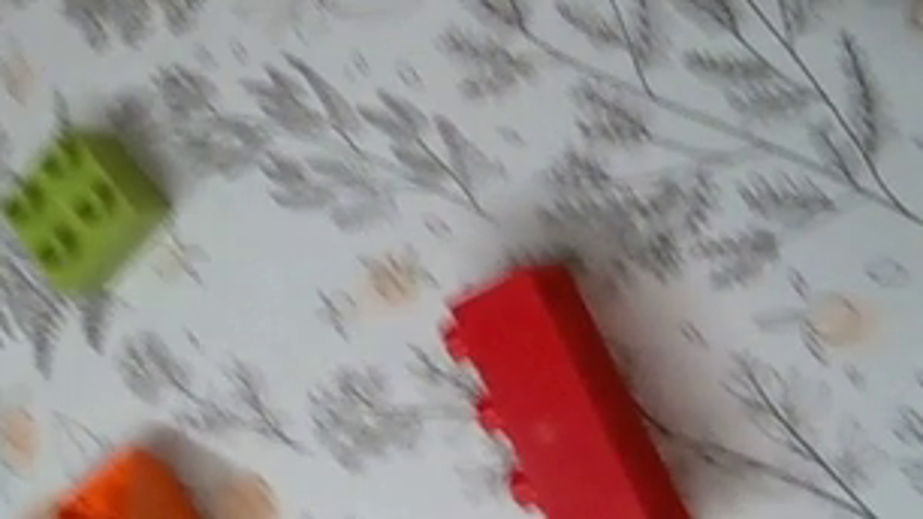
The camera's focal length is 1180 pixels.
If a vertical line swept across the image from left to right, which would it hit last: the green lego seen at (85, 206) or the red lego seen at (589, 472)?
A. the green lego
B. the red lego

B

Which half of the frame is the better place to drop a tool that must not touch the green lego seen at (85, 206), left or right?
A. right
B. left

A

